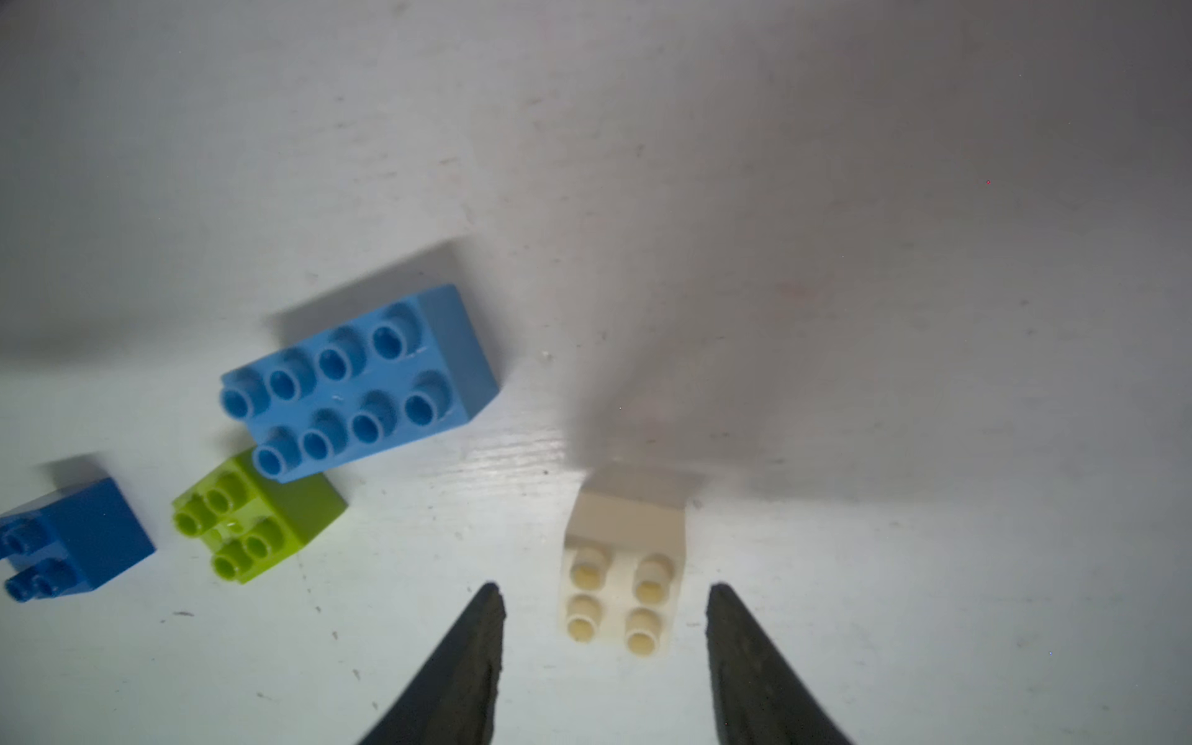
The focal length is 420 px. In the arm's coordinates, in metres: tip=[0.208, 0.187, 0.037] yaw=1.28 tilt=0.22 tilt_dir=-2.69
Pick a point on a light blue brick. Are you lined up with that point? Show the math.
Light blue brick: pixel (360, 381)
Going straight down, the gripper lands at: (604, 570)
Offset right in the picture ≈ -0.062 m
Offset up in the picture ≈ 0.043 m
Picture right, in the arm's axes = (cos(yaw), sin(yaw)) = (cos(1.28), sin(1.28)) = (0.287, 0.958)
Picture up, in the arm's axes = (-sin(yaw), cos(yaw)) = (-0.958, 0.287)
Move = offset right × picture right + offset up × picture up = -0.062 × (0.287, 0.958) + 0.043 × (-0.958, 0.287) = (-0.059, -0.047) m
Goal = tip + move = (0.208, 0.187) + (-0.059, -0.047) = (0.149, 0.140) m
Distance to move = √((-0.059)² + (-0.047)²) = 0.075 m
Lined up (within 0.02 m)? 0.075 ≥ 0.02, so no
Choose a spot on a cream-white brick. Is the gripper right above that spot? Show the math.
Cream-white brick: pixel (623, 529)
Going straight down, the gripper lands at: (604, 570)
Offset right in the picture ≈ 0.004 m
Offset up in the picture ≈ 0.004 m
Picture right, in the arm's axes = (cos(yaw), sin(yaw)) = (cos(1.28), sin(1.28)) = (0.287, 0.958)
Picture up, in the arm's axes = (-sin(yaw), cos(yaw)) = (-0.958, 0.287)
Move = offset right × picture right + offset up × picture up = 0.004 × (0.287, 0.958) + 0.004 × (-0.958, 0.287) = (-0.003, 0.005) m
Goal = tip + move = (0.208, 0.187) + (-0.003, 0.005) = (0.205, 0.192) m
Distance to move = √((-0.003)² + 0.005²) = 0.006 m
Lined up (within 0.02 m)? 0.006 < 0.02, so yes
